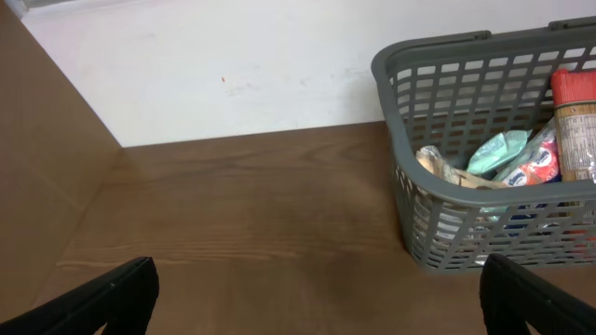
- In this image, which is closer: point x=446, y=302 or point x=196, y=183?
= point x=446, y=302
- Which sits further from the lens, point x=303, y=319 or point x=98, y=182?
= point x=98, y=182
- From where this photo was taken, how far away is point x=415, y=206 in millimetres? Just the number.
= 364
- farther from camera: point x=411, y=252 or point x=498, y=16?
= point x=498, y=16
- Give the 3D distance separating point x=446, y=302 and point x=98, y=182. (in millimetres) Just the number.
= 792
